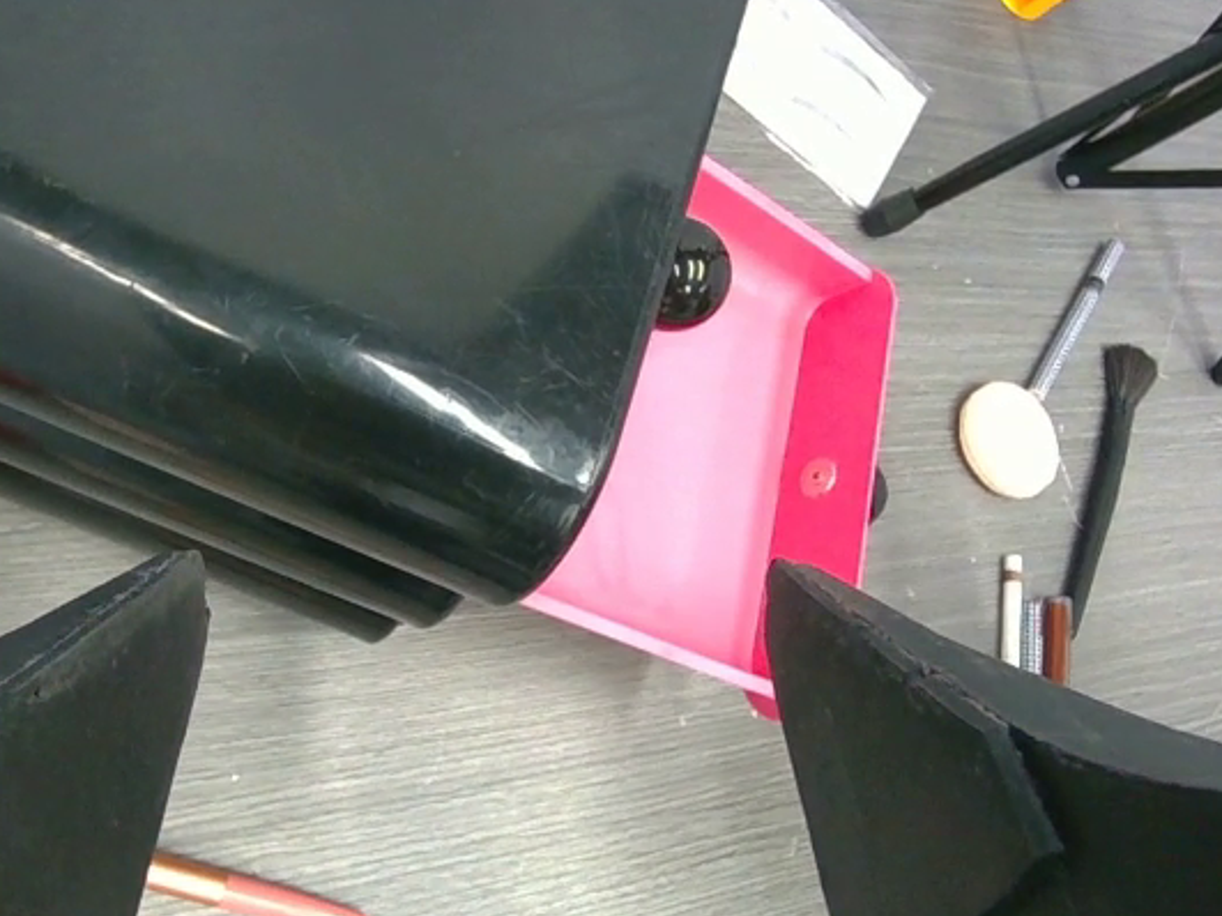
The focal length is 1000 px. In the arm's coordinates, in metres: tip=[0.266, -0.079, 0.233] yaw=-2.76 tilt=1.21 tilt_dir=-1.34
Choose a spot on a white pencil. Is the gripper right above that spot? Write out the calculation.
White pencil: at (1011, 562)
Spot straight below the gripper: (261, 689)
Gap right in the picture ≈ 0.352 m
Gap up in the picture ≈ 0.069 m
Picture right, in the arm's axes = (cos(yaw), sin(yaw)) = (cos(-2.76), sin(-2.76)) = (-0.928, -0.372)
Picture up, in the arm's axes = (-sin(yaw), cos(yaw)) = (0.372, -0.928)
Move = gap right × picture right + gap up × picture up = 0.352 × (-0.928, -0.372) + 0.069 × (0.372, -0.928) = (-0.301, -0.195) m
New position = tip + move = (0.266, -0.079) + (-0.301, -0.195) = (-0.035, -0.274) m
Distance to move = √((-0.301)² + (-0.195)²) = 0.359 m
Lined up (within 0.02 m)? 0.359 ≥ 0.02, so no
